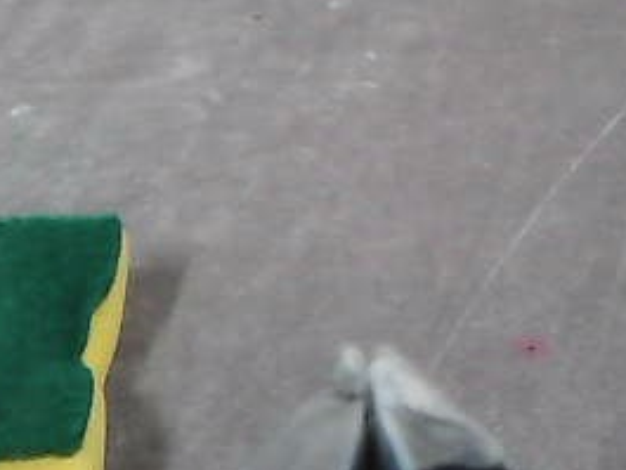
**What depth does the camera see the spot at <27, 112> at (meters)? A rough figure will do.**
0.48

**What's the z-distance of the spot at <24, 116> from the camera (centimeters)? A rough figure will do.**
47

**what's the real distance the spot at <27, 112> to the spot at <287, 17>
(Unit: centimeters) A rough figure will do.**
13

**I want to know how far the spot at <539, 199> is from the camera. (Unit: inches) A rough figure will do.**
14

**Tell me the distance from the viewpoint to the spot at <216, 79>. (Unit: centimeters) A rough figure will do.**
48

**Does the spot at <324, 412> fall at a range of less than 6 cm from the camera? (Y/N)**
N

